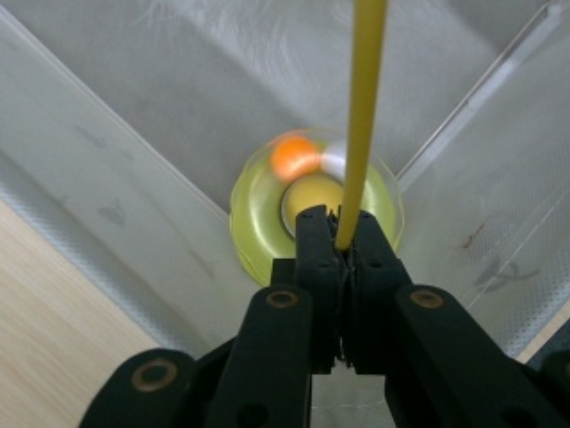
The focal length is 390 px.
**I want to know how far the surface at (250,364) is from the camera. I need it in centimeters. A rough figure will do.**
6 centimeters.

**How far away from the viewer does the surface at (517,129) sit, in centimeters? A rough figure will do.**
18 centimeters.

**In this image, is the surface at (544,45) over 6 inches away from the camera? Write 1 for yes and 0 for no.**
1

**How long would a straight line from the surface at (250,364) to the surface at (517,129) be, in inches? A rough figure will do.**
7 inches.

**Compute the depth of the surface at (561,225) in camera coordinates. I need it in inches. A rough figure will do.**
4 inches.

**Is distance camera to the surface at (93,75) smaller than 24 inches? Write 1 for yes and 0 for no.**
1

